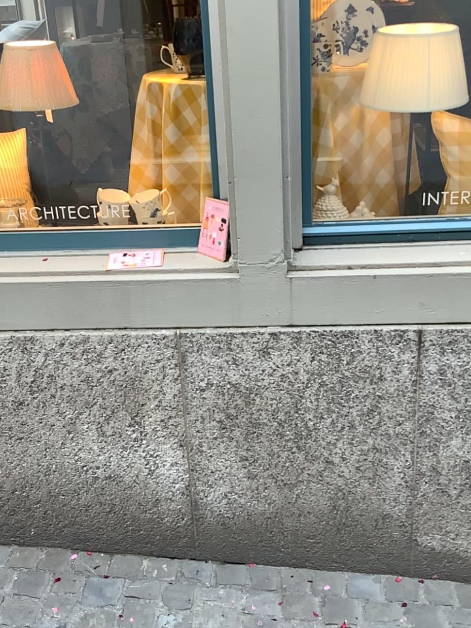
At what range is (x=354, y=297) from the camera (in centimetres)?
198

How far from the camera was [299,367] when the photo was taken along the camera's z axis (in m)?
2.04

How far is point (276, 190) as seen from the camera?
1.93m

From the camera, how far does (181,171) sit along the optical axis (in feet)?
7.70

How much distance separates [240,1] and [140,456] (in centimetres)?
120

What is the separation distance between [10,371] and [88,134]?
70.5 inches

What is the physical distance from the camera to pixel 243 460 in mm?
2154

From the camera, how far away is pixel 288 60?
189 cm

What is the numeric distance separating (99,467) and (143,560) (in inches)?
12.3

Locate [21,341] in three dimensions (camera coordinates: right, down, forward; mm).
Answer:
(-568, 74, 2084)

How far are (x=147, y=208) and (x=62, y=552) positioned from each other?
1.03 m

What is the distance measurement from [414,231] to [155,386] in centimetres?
80

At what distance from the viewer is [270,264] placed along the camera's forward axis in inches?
77.8

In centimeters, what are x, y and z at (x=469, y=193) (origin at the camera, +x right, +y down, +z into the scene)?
(62, -32, 209)

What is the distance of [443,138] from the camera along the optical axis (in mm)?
2133

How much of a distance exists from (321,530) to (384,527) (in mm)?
177

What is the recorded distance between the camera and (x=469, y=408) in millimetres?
2046

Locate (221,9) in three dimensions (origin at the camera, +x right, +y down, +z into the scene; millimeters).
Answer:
(-31, -687, 1788)
